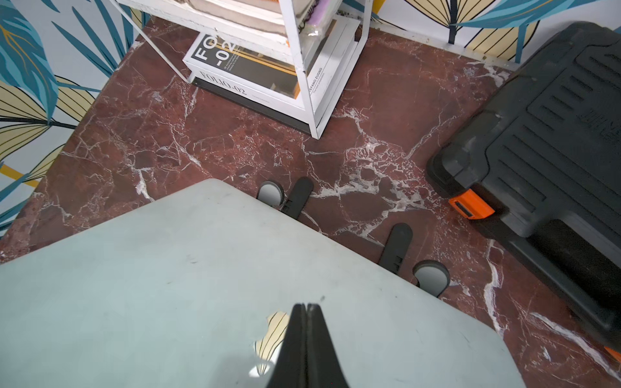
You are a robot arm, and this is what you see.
**hey which is further back, the stand near column 398, row 247 or the spot at pixel column 209, row 152**
spot at pixel column 209, row 152

**What is the depth value of the spot at pixel column 525, row 235, in mm?**
248

**Tell me the distance from the camera to the spot at pixel column 519, row 368. In mm, please.**
280

**Camera-to-spot at pixel column 272, row 171 range, in mm?**
385

**how far away is the spot at pixel column 213, row 61 from the camera in this shot
In mm, please.**
389

**How far away does the spot at pixel column 118, row 373 sit from the point where this was shot, in mm?**
106

**Any idea how far the stand near column 398, row 247 is from the spot at pixel column 209, row 152, in mm?**
361

